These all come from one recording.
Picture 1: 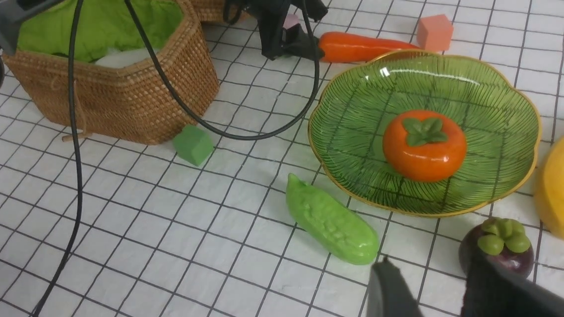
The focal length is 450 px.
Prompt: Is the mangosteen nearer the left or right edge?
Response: Right

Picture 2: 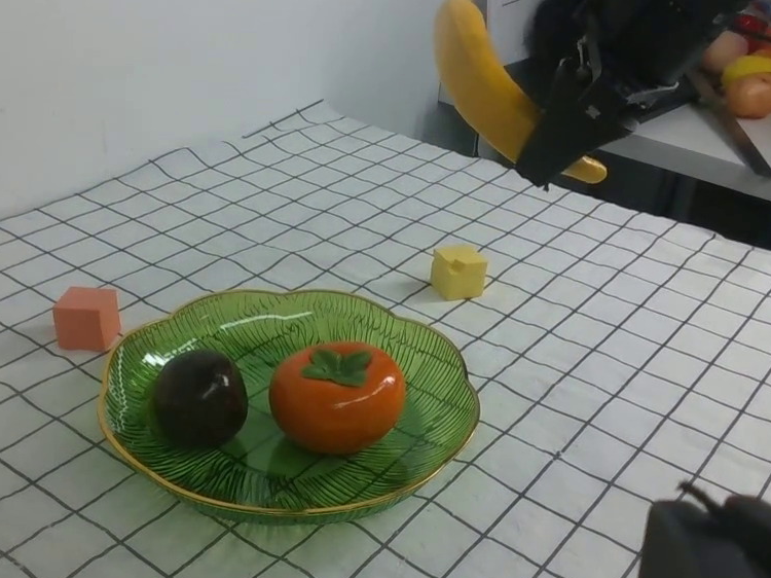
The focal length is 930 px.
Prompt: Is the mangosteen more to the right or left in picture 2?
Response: Left

